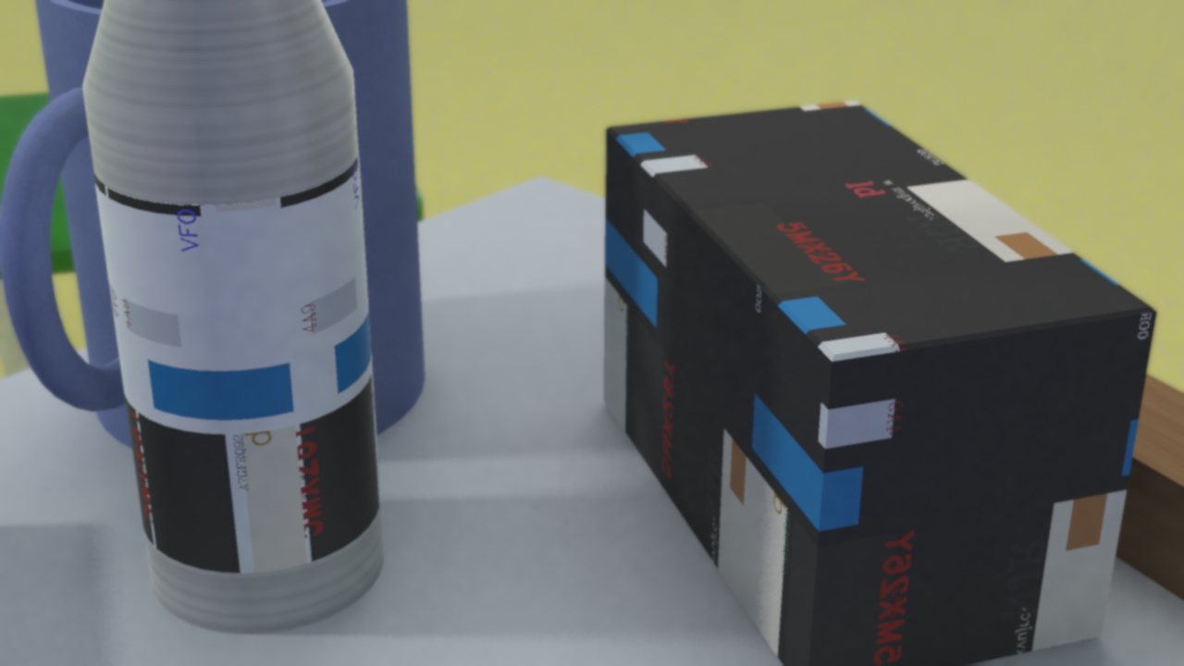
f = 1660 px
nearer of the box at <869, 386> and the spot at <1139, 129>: the box at <869, 386>
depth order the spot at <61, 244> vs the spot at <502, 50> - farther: the spot at <502, 50>
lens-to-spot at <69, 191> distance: 38.2 cm
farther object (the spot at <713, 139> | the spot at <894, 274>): the spot at <713, 139>
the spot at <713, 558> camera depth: 35.8 cm
